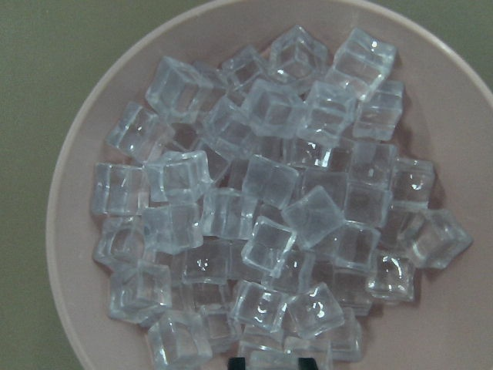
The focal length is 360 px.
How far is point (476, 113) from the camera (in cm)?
15.1
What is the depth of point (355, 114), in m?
0.17
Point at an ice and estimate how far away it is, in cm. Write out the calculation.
Position in the image: (228, 208)
Edge pixels: (203, 209), (252, 217)
Size in the image = √((252 - 203)² + (217 - 209)²) = 50 px
Real size ≈ 2.4 cm
Depth = focal length · real size / size in the image = 360 · 2.4 / 50 = 17.3 cm
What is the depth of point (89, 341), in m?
0.14
